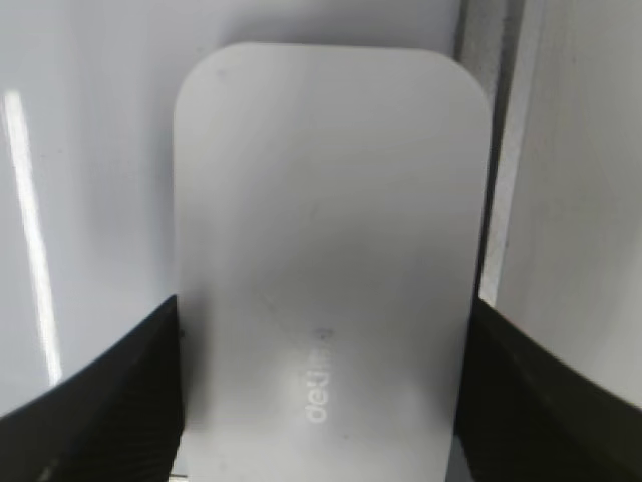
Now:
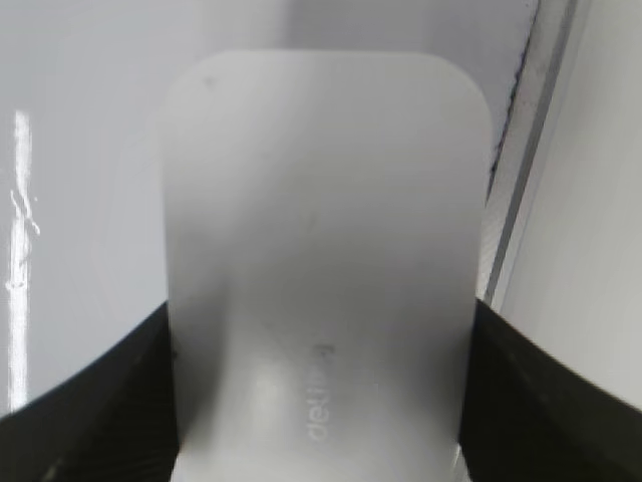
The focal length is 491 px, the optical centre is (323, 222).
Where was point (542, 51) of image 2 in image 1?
out of view
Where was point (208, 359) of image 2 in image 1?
moved
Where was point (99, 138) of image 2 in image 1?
out of view
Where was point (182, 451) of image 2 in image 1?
moved
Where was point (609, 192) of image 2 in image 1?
out of view
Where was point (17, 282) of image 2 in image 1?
out of view
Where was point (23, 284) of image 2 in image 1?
out of view
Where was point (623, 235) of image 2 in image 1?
out of view
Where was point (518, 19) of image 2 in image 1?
out of view
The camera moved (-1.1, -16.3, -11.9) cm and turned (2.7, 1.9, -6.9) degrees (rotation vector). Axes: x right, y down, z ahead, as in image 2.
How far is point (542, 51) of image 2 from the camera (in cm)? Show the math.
In image 1: out of view, so can't triangulate
Depth ~ 19.4 cm
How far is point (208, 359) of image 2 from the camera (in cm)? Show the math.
In image 1: it moved, so can't triangulate
Depth ~ 10.1 cm
